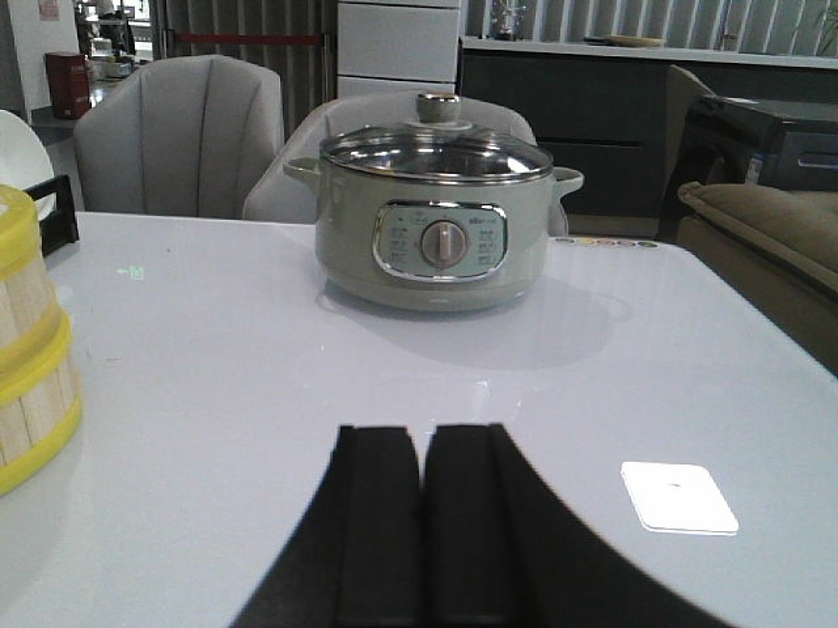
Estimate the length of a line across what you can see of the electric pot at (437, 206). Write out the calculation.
True span ≈ 25.6 cm
Edges: (322, 265), (550, 156)
Span in pixels = √((550 − 322)² + (265 − 156)²) = 253 px
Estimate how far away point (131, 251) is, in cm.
75.4
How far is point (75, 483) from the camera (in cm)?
38.7
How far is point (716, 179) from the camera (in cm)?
196.4
